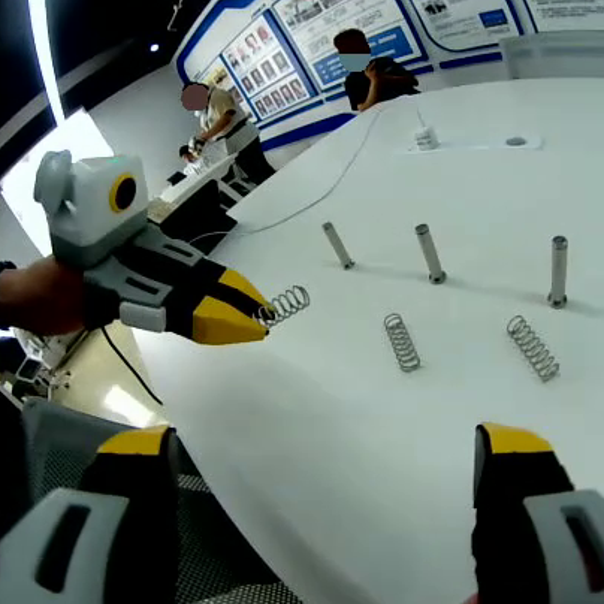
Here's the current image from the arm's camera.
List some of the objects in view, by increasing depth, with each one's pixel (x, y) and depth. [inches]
- metal rod: [556, 298]; 7.5 in
- metal rod: [437, 275]; 10.7 in

